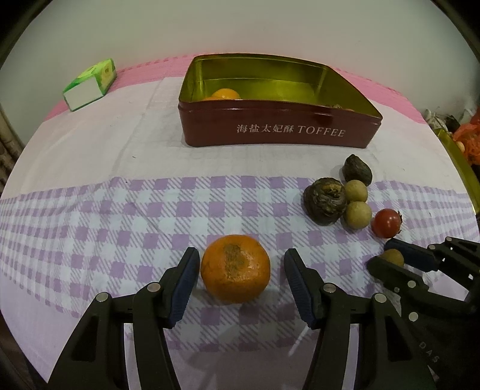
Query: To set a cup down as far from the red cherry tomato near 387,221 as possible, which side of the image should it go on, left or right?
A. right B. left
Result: B.
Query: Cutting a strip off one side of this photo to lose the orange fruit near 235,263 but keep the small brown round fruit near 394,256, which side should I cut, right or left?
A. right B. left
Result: B.
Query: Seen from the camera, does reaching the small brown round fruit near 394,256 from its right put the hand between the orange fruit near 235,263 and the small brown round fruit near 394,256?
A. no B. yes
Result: A.
